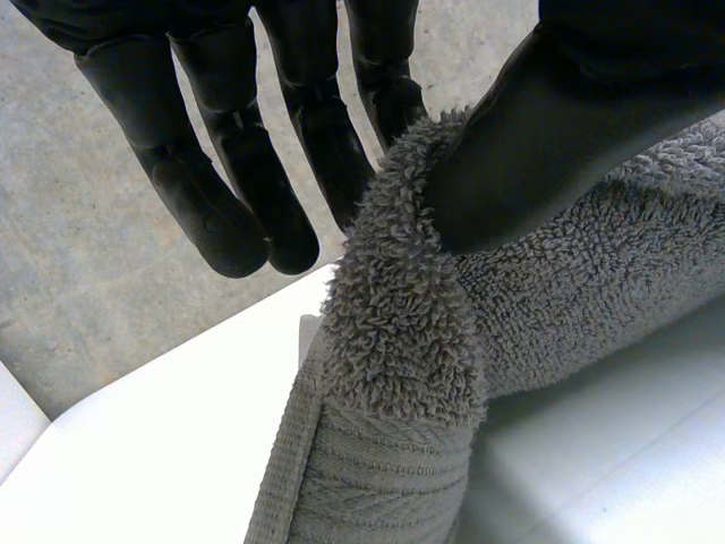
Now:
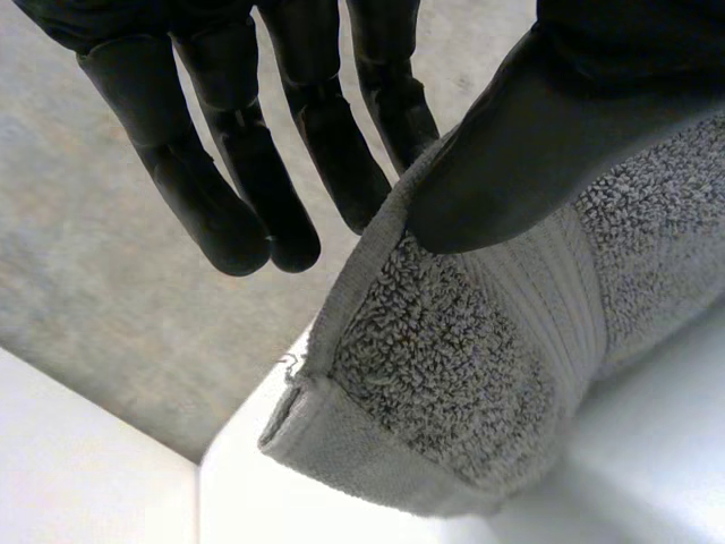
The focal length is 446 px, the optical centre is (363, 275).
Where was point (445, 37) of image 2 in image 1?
[488, 72]
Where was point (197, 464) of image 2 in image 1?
[51, 419]
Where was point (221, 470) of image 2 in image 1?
[62, 435]
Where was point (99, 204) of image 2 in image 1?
[53, 99]
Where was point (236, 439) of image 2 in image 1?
[98, 406]
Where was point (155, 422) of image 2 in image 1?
[24, 356]
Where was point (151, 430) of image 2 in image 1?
[15, 363]
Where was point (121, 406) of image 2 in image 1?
out of view
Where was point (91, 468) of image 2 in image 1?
out of view
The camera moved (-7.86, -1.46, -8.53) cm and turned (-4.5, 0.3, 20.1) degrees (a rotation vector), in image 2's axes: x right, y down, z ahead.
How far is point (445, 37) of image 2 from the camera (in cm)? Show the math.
Same point in image 1: (488, 72)
Lens distortion: small
Without the rotation = (488, 72) rotated by (4.5, -0.3, -20.1) degrees = (404, -3)
Disparity in x = 404 − 445 = -41 px
Pixels from centre = 404 − 363 = 41 px
Depth = (focal length × move right − pixels from centre × move ahead) / disparity = (446 × (-7.86) − 41 × (-8.53)) / (-41) = (-3505.56 − (-349.73)) / (-41) = -3155.83 / (-41) = 77.0 cm
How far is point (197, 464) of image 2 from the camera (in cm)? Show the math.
Same point in image 1: (51, 419)
Lens distortion: small
Without the rotation = (51, 419) rotated by (4.5, -0.3, -20.1) degrees = (118, 477)
Disparity in x = 118 − 197 = -79 px
Pixels from centre = 118 − 363 = -245 px
Depth = (focal length × move right − pixels from centre × move ahead) / disparity = (446 × (-7.86) − (-245) × (-8.53)) / (-79) = (-3505.56 − 2089.85) / (-79) = -5595.41 / (-79) = 70.8 cm
